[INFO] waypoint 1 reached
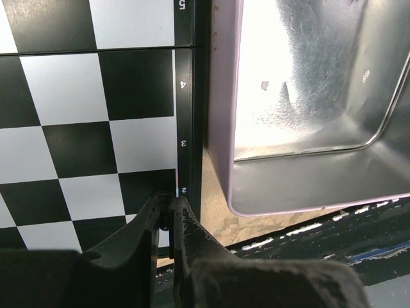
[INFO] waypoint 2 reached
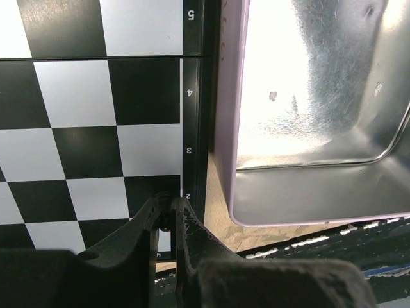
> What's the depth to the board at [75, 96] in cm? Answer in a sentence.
The board at [75, 96] appears at a camera distance of 12.3 centimeters.
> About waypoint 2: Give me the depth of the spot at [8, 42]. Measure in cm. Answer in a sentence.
From the look of it, the spot at [8, 42] is 10.7 centimeters from the camera.
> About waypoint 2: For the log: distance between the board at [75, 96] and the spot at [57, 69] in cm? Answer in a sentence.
The Euclidean distance from the board at [75, 96] to the spot at [57, 69] measures 1.4 centimeters.
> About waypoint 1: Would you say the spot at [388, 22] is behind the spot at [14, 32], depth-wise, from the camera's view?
yes
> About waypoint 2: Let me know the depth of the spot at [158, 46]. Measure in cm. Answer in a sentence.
The distance between the camera and the spot at [158, 46] comes out to 11.7 centimeters.
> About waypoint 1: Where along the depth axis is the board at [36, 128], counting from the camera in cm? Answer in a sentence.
The photo places the board at [36, 128] at a depth of 12.4 centimeters.
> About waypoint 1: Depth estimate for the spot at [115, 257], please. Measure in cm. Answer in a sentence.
The distance between the camera and the spot at [115, 257] comes out to 6.7 centimeters.
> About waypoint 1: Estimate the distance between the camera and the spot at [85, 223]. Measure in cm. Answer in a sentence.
The distance between the camera and the spot at [85, 223] comes out to 16.1 centimeters.
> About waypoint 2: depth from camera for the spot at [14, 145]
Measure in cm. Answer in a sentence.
In camera coordinates, the spot at [14, 145] has a depth of 13.1 centimeters.
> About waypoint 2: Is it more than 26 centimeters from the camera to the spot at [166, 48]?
no
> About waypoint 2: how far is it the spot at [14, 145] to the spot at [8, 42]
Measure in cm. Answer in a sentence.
The spot at [8, 42] lies at a distance from the spot at [14, 145] of about 5.0 centimeters.
